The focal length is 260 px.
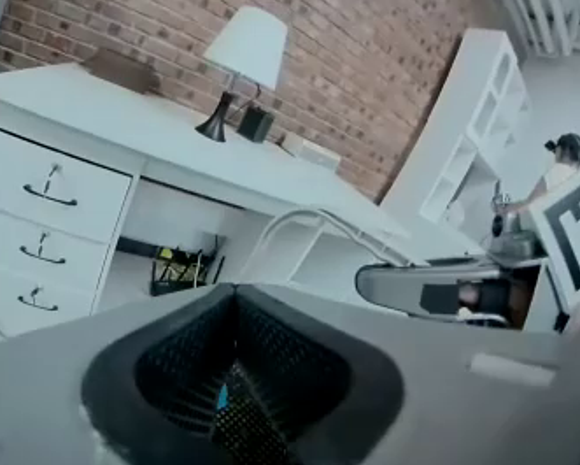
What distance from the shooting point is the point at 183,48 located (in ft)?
2.466

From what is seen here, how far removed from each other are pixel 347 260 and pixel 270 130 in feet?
2.118

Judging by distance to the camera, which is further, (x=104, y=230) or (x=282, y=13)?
(x=282, y=13)

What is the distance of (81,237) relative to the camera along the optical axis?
1.607ft

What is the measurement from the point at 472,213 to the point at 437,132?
107.8 centimetres

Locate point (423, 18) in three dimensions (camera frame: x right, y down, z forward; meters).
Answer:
(0.822, -1.115, 1.136)

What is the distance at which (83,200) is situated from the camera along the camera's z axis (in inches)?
17.15

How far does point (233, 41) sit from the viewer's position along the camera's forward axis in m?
0.507

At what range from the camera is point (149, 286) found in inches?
42.38

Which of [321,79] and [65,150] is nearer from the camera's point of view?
[65,150]

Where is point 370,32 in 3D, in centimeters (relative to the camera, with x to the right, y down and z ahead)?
(44.4, -93.1, 105.3)

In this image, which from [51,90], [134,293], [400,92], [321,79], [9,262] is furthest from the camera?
[400,92]

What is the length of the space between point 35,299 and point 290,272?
738 millimetres

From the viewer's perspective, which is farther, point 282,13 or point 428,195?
point 428,195

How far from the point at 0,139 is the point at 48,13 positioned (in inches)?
25.33

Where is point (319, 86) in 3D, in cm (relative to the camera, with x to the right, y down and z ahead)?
(16.2, -65.9, 111.2)

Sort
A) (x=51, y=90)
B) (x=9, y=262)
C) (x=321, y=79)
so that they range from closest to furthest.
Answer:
1. (x=51, y=90)
2. (x=9, y=262)
3. (x=321, y=79)

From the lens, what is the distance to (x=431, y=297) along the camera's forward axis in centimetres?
17.4

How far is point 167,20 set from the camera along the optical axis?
66.2cm

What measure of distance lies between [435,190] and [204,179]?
1.488m

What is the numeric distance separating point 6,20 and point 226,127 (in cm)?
96.0

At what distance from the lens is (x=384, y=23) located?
1.056 m

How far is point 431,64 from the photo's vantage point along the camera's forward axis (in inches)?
53.12
